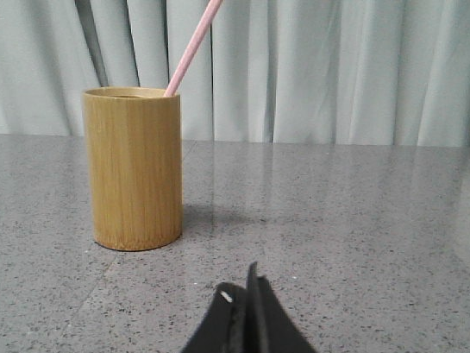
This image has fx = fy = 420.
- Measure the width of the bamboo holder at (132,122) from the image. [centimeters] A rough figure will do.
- Somewhere near 8 centimeters.
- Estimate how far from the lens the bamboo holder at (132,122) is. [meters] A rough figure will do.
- Roughly 0.33 meters from the viewpoint.
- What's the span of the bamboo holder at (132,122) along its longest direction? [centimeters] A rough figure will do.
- close to 15 centimeters
